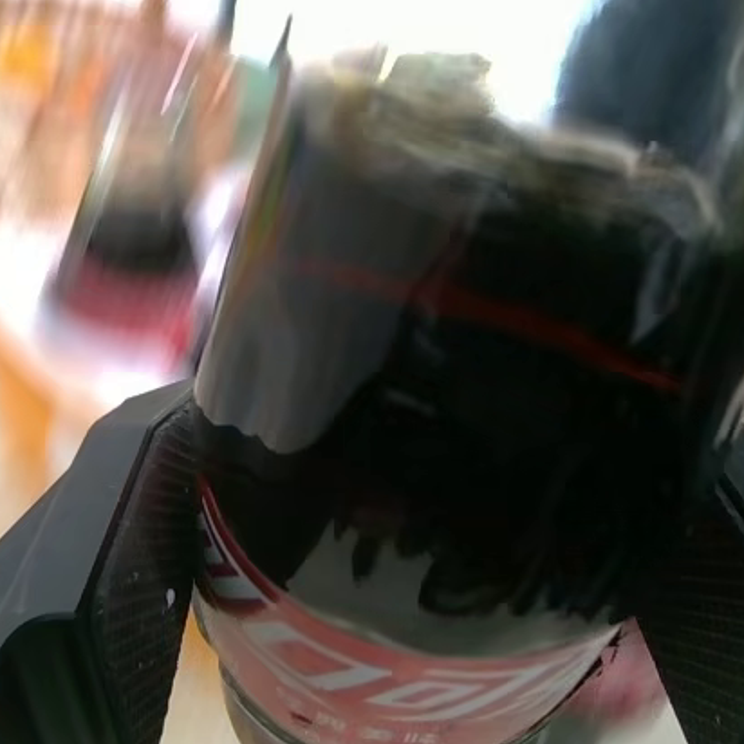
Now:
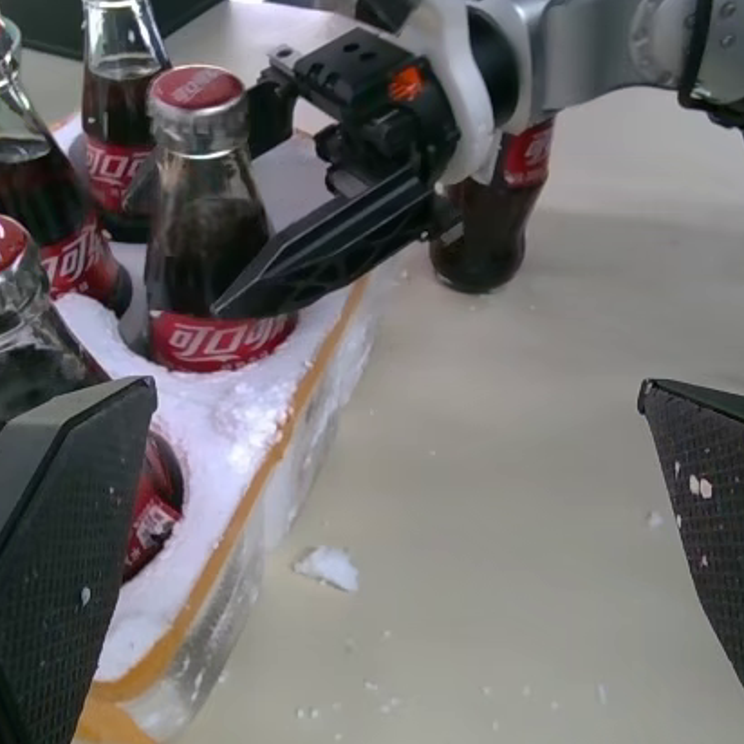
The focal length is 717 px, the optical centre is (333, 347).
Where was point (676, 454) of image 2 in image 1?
on the gripper
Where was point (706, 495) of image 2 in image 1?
on the gripper
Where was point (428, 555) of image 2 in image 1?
hidden
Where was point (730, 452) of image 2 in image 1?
on the gripper
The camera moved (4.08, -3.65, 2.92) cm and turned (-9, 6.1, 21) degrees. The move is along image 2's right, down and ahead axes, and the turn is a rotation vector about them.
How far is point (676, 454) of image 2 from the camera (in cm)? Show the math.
In image 1: it moves with the camera, so can't triangulate
Depth by eye ≈ 9.5 cm
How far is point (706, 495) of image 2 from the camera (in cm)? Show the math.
In image 1: it moves with the camera, so can't triangulate
Depth by eye ≈ 8.7 cm
